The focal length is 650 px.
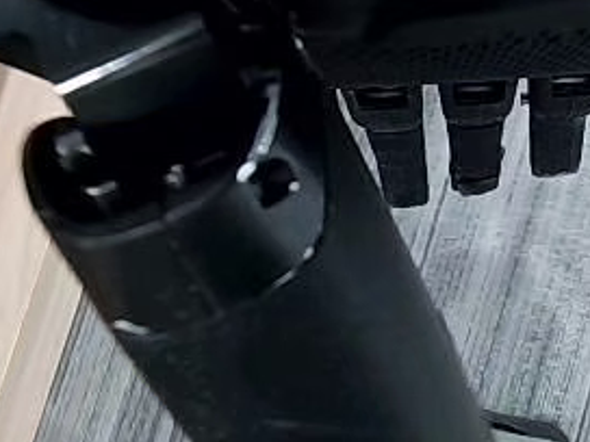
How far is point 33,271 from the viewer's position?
610 millimetres

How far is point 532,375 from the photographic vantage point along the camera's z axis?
49.5cm

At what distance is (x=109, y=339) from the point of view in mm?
642

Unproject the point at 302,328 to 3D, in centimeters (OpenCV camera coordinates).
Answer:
(0.1, 1.0, 6.2)

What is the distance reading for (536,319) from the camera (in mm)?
500

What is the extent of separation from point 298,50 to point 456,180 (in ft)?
0.33

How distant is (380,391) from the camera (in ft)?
0.22

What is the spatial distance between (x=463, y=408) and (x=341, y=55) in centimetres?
4.5

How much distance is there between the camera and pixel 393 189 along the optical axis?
0.513ft

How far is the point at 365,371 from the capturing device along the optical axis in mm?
66

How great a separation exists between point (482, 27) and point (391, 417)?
41 mm

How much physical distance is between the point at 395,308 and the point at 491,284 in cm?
47.6

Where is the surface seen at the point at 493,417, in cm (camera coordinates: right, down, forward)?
(15.8, 15.7, 49.4)

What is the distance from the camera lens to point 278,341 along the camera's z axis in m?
0.06

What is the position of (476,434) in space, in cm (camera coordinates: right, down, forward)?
(2.4, 2.8, 8.1)

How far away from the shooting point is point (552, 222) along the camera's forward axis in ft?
1.67

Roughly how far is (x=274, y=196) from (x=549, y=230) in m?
0.49
